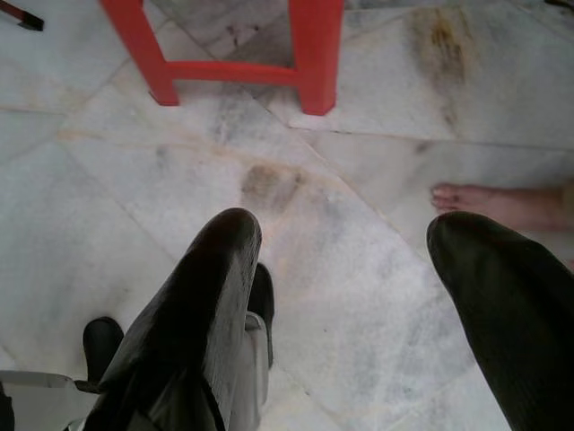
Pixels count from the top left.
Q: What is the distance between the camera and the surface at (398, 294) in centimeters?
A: Estimated at 63.8 cm.
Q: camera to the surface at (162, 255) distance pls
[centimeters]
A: 64.8 cm.
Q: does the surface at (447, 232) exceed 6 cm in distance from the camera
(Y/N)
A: Y
